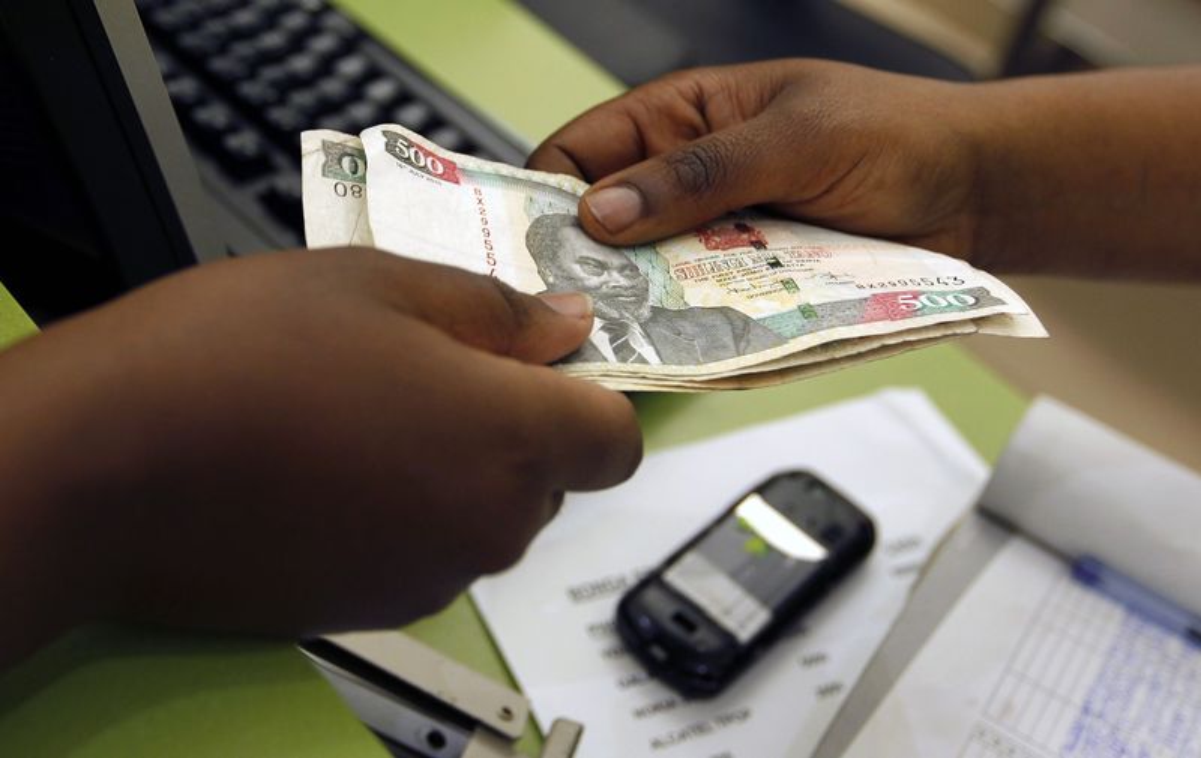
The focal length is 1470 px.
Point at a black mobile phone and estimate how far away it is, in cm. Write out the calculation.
Position in the image: (743, 583)
Edge pixels: (641, 661), (845, 499)
Size in pixels = sqrt((845 - 641)^2 + (661 - 499)^2) = 260 px
Real size: about 7.5 cm
Depth = focal length * real size / size in pixels = 1470 * 7.5 / 260 = 42.4 cm
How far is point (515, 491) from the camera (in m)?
0.300
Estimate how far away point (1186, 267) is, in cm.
48.6
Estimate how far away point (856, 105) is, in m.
0.425
